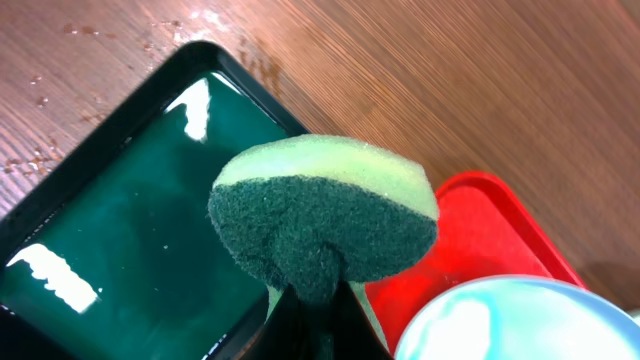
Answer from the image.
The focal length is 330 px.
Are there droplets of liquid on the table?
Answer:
Yes, at the upper left
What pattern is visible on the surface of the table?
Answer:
Brown wood grain
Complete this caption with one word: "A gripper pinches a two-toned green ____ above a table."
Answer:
Sponge
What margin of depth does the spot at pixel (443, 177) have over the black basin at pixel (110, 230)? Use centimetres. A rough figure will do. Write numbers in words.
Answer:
Five centimetres
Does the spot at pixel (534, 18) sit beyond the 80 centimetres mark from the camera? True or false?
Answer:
False
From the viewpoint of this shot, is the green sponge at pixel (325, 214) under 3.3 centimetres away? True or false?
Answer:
False
